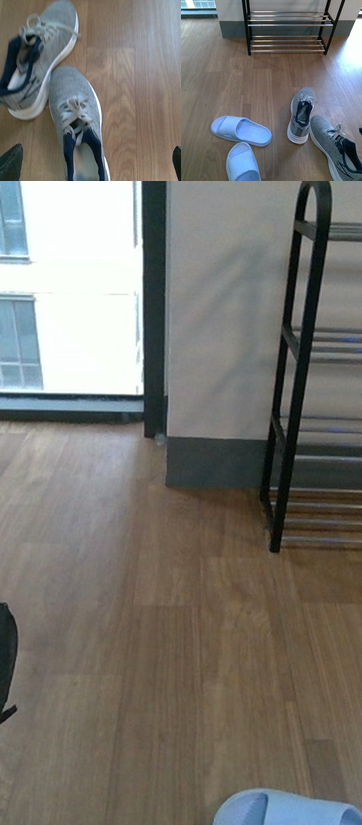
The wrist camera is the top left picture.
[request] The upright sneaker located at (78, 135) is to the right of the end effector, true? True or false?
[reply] false
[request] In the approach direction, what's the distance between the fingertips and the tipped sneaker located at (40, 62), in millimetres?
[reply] 263 millimetres or so.
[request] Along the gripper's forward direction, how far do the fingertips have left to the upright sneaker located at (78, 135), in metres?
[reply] About 0.140 metres, forward only.
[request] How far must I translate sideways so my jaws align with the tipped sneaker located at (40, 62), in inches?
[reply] Approximately 3.5 inches left.
